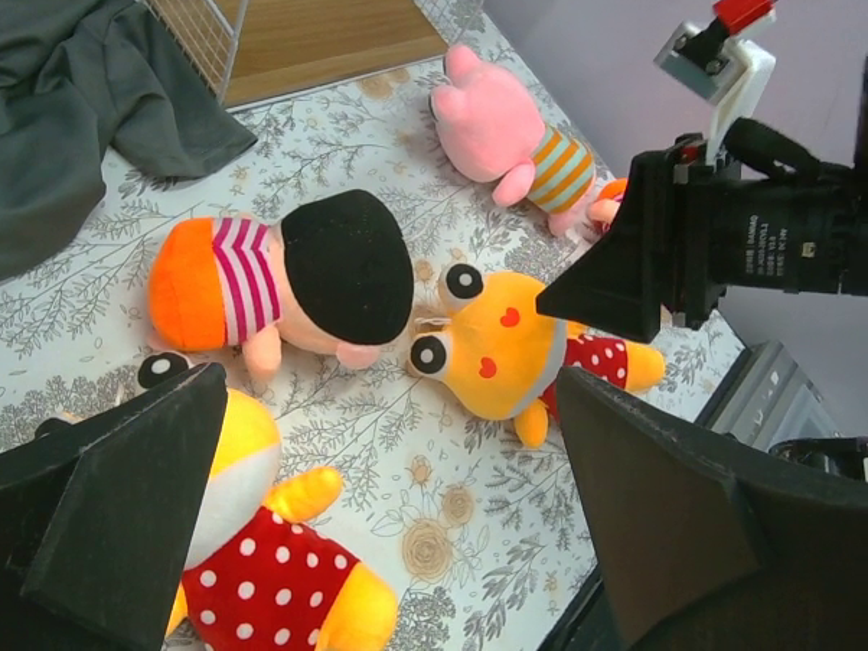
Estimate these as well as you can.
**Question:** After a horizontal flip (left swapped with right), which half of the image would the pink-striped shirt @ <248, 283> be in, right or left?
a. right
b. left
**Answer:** a

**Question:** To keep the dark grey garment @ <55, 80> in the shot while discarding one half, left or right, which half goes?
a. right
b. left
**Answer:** a

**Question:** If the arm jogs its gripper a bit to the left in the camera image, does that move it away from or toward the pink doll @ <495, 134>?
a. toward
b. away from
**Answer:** b

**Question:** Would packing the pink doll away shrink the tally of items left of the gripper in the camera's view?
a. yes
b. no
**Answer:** b

